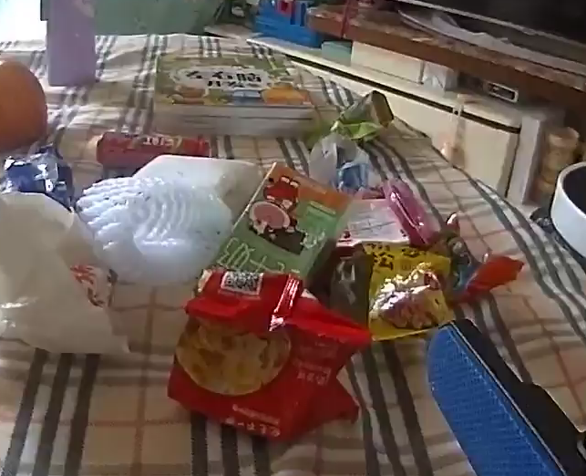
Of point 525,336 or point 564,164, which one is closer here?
point 525,336

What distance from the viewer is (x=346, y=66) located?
1570 millimetres

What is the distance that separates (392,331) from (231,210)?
13.1 cm

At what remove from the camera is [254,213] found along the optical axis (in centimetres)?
29.4

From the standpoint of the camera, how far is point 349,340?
0.21m

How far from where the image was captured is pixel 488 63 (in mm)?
1281

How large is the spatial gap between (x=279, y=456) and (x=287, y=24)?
1.70 meters

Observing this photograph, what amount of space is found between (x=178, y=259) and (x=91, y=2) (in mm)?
442

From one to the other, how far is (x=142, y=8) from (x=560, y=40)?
1.33 m

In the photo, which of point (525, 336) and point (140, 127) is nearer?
point (525, 336)

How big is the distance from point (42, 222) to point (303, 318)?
0.13 m

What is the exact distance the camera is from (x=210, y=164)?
0.37m

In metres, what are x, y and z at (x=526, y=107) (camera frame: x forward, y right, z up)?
(1.344, 0.615, 0.314)

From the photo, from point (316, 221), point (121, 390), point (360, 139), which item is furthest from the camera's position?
point (360, 139)

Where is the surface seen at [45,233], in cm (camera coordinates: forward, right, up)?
(24.6, -11.5, 0.0)

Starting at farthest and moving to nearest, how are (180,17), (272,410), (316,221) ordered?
(180,17)
(316,221)
(272,410)

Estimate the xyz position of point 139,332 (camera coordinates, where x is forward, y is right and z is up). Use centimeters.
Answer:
(28.2, -7.8, -5.0)

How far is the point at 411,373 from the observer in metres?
0.28

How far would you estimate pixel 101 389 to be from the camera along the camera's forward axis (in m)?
0.25

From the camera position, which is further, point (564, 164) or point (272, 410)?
point (564, 164)

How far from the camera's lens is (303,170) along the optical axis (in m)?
0.48

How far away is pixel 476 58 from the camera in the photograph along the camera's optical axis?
4.262 feet

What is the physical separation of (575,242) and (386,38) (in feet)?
3.87
